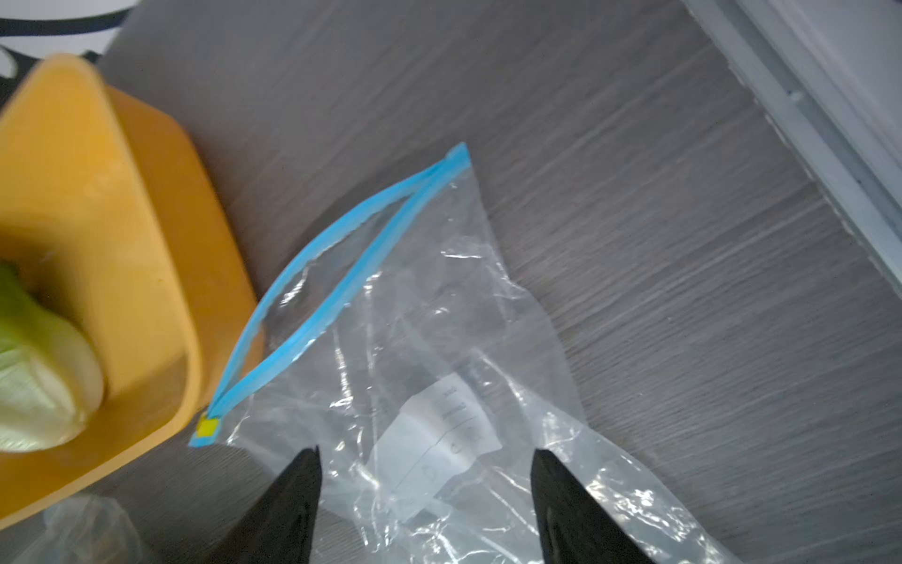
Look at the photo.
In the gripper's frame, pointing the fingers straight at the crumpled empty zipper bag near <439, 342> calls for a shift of 2 mm right and 35 mm down.
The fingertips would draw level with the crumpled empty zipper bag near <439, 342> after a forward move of 106 mm.
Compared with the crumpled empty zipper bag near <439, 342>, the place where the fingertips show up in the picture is lower.
